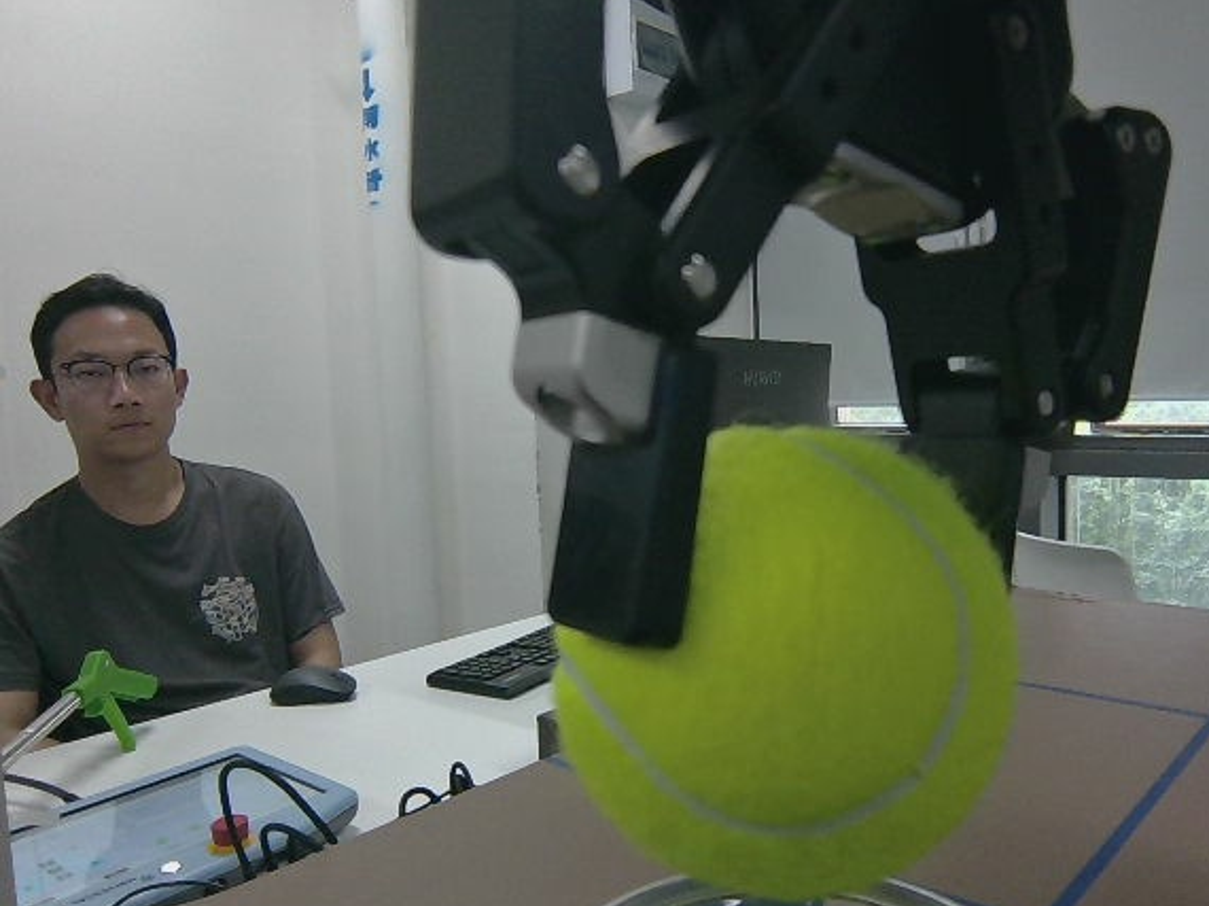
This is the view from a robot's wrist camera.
(1) How wide do my fingers need to spread to hold the ball at <794, 752> in cm?
Solution: Just about 6.8cm.
(2) the depth at the ball at <794, 752> in cm?
Solution: The camera is 12.4cm from the ball at <794, 752>.
